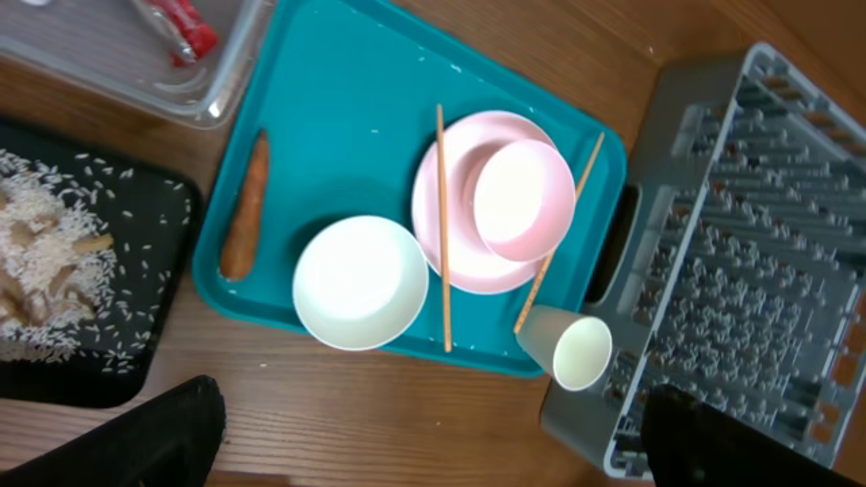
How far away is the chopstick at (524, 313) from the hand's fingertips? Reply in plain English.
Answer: Looks like 39.5 cm.
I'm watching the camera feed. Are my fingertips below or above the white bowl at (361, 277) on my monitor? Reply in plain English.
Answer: The fingertips appear below the white bowl at (361, 277) in the image.
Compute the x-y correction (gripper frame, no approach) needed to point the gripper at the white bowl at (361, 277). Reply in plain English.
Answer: The in-plane displacement from the gripper axis to the white bowl at (361, 277) amounts to 6.7 cm left and 13.3 cm down.
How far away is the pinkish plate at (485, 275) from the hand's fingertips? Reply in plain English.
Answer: Looks like 38.2 cm.
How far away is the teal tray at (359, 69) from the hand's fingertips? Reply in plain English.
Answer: Looks like 36.0 cm.
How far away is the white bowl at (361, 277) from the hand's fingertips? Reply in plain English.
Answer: Looks like 31.7 cm.
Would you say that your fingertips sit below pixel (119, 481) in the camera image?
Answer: No.
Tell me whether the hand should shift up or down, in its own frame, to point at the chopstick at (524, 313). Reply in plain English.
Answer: In the gripper frame, pointing straight at the chopstick at (524, 313) requires the gripper to move down.
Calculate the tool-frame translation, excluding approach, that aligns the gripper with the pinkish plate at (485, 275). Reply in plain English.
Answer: It's 5.3 cm right and 16.5 cm down in the gripper's frame.
